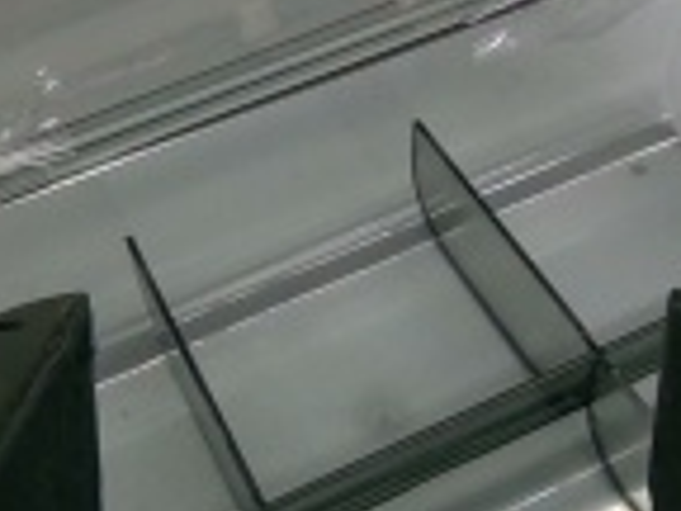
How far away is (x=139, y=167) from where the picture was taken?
6.87 inches

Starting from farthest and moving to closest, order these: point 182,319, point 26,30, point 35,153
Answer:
point 26,30 → point 182,319 → point 35,153

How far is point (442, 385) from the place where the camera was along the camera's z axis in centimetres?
19.0

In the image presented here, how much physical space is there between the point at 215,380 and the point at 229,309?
1.5 cm

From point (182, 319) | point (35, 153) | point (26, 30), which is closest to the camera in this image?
point (35, 153)

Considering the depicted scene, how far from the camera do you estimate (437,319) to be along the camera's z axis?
19.8 cm

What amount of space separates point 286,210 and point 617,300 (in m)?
0.066

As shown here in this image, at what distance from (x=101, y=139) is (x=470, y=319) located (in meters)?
0.077

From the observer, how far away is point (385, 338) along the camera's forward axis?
19.6 centimetres

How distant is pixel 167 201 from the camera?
0.602ft

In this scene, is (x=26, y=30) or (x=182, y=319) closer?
(x=182, y=319)

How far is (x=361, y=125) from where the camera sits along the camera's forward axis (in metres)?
0.193

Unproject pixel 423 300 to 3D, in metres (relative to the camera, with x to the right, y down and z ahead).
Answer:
(0.016, 0.009, 0.201)

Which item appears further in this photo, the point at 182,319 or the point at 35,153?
the point at 182,319

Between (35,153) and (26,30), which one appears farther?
(26,30)

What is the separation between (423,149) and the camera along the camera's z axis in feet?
0.645

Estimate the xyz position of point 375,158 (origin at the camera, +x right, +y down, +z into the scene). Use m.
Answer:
(0.007, -0.019, 0.200)

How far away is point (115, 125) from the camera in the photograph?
17.4 centimetres

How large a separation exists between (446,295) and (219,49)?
0.064 meters

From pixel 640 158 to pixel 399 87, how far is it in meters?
0.062

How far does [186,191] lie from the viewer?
184mm

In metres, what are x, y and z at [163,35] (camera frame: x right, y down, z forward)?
(-0.043, -0.053, 0.248)

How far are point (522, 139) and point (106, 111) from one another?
8.7 cm
